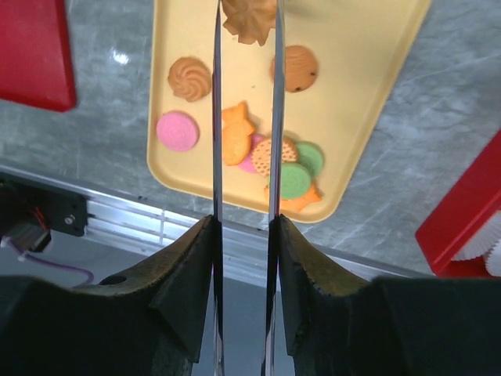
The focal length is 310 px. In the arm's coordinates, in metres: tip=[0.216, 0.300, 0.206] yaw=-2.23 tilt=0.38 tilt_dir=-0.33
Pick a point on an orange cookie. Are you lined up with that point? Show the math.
Orange cookie: pixel (261, 153)
Spot straight below the gripper: (277, 112)
Error right in the image ≈ -0.013 m
Error up in the image ≈ -0.037 m
Image right, in the arm's axes = (cos(yaw), sin(yaw)) = (cos(-2.23), sin(-2.23)) = (-0.612, -0.790)
Image up, in the arm's axes = (-sin(yaw), cos(yaw)) = (0.790, -0.612)
Move = error right × image right + error up × image up = -0.013 × (-0.612, -0.790) + (-0.037) × (0.790, -0.612) = (-0.021, 0.033) m
New position = tip + move = (0.216, 0.300) + (-0.021, 0.033) = (0.195, 0.333) m
Distance to move = √((-0.021)² + 0.033²) = 0.039 m
Lined up (within 0.02 m)? 0.039 ≥ 0.02, so no
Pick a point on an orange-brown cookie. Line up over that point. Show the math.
Orange-brown cookie: pixel (301, 64)
Spot straight below the gripper: (277, 112)
Error right in the image ≈ 0.022 m
Error up in the image ≈ 0.047 m
Image right, in the arm's axes = (cos(yaw), sin(yaw)) = (cos(-2.23), sin(-2.23)) = (-0.612, -0.790)
Image up, in the arm's axes = (-sin(yaw), cos(yaw)) = (0.790, -0.612)
Move = error right × image right + error up × image up = 0.022 × (-0.612, -0.790) + 0.047 × (0.790, -0.612) = (0.024, -0.046) m
New position = tip + move = (0.216, 0.300) + (0.024, -0.046) = (0.240, 0.254) m
Distance to move = √(0.024² + (-0.046)²) = 0.052 m
Lined up already (within 0.02 m)? 0.052 ≥ 0.02, so no
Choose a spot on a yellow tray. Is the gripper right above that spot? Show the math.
Yellow tray: pixel (358, 39)
Spot straight below the gripper: (277, 112)
Error right in the image ≈ 0.071 m
Error up in the image ≈ 0.069 m
Image right, in the arm's axes = (cos(yaw), sin(yaw)) = (cos(-2.23), sin(-2.23)) = (-0.612, -0.790)
Image up, in the arm's axes = (-sin(yaw), cos(yaw)) = (0.790, -0.612)
Move = error right × image right + error up × image up = 0.071 × (-0.612, -0.790) + 0.069 × (0.790, -0.612) = (0.011, -0.098) m
New position = tip + move = (0.216, 0.300) + (0.011, -0.098) = (0.227, 0.202) m
Distance to move = √(0.011² + (-0.098)²) = 0.099 m
Lined up (within 0.02 m)? 0.099 ≥ 0.02, so no
